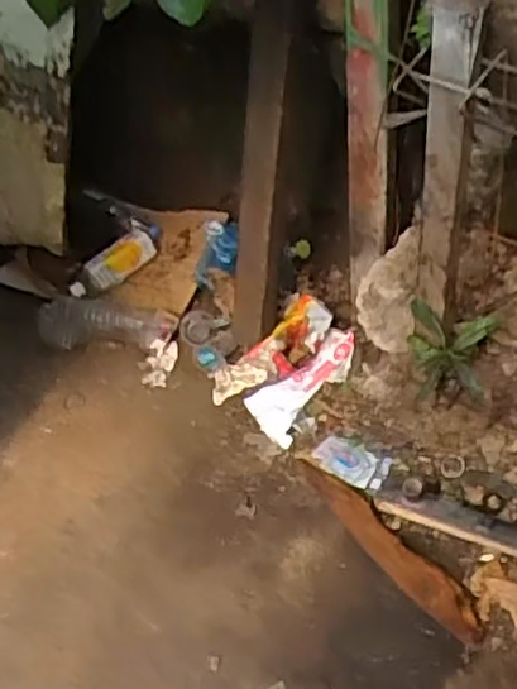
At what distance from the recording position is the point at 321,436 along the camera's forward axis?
4.811 ft

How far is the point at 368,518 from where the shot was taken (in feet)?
4.270

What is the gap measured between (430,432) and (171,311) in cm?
61.1

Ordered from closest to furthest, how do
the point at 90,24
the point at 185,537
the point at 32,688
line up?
1. the point at 32,688
2. the point at 185,537
3. the point at 90,24

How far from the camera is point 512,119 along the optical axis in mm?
1010

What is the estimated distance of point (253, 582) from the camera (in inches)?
51.46

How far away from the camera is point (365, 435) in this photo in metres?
1.418

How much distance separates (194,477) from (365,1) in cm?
79.7

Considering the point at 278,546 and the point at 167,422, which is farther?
the point at 167,422

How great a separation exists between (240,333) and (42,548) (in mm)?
564

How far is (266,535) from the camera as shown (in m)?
1.363

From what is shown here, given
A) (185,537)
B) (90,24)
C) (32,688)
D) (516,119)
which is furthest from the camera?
(90,24)

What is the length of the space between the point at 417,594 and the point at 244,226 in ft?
2.451

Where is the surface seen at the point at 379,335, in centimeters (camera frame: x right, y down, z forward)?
(22.4, -1.3, 149.1)

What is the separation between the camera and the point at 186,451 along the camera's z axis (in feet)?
4.901

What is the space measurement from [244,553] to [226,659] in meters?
0.184

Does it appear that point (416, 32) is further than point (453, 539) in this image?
No

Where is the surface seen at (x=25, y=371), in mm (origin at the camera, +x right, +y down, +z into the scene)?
(-461, 59, 1653)

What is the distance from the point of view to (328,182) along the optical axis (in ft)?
5.420

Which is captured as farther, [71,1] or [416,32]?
[71,1]

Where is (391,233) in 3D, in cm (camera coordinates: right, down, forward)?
(23.3, -18.9, 143.7)

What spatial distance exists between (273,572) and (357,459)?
239 millimetres

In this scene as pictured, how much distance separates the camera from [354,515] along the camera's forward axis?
1.313m
